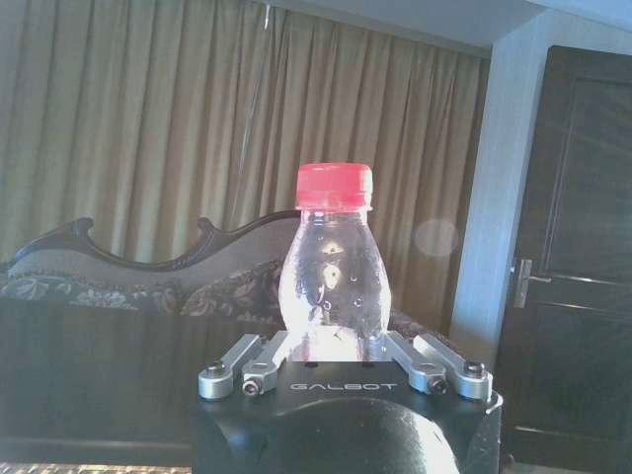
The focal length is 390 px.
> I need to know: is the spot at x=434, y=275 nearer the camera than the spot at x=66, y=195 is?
No
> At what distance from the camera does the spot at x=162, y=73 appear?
Around 234 cm
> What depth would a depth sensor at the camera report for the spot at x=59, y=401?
Around 43 cm
